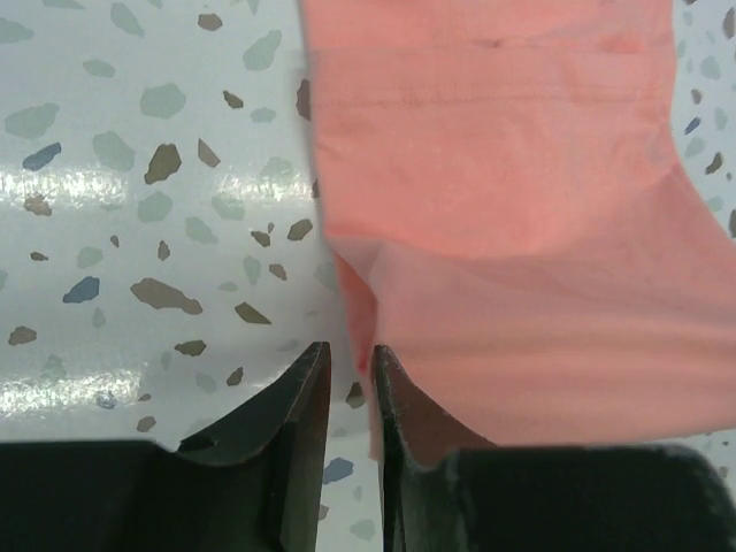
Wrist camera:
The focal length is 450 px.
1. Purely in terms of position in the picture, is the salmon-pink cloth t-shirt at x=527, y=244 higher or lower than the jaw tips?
higher
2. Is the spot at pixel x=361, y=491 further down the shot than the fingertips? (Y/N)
Y
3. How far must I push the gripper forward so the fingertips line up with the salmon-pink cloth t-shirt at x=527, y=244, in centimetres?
roughly 9.5 centimetres
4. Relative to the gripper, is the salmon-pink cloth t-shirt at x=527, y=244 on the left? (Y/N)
N
